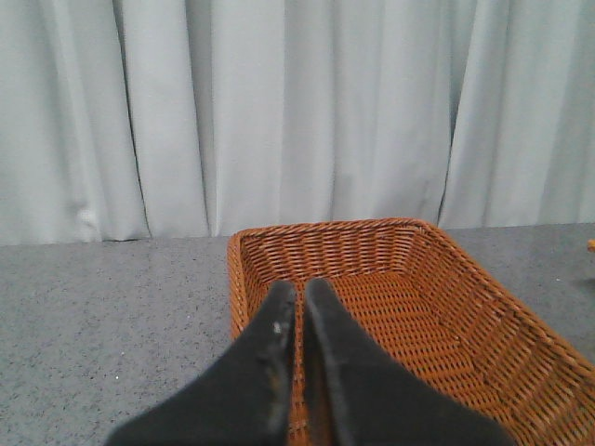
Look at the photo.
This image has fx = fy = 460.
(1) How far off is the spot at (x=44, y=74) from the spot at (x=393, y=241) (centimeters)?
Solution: About 46.6 centimeters.
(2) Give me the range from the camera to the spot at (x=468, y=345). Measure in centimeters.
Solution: The spot at (x=468, y=345) sits about 41.1 centimeters away.
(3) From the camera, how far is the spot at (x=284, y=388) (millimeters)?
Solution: 65 millimeters.
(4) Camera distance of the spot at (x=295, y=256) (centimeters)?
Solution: It's about 52.8 centimeters away.
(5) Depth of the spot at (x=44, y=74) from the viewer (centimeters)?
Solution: Roughly 55.8 centimeters.
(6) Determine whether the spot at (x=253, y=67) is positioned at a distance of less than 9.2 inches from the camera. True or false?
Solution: False
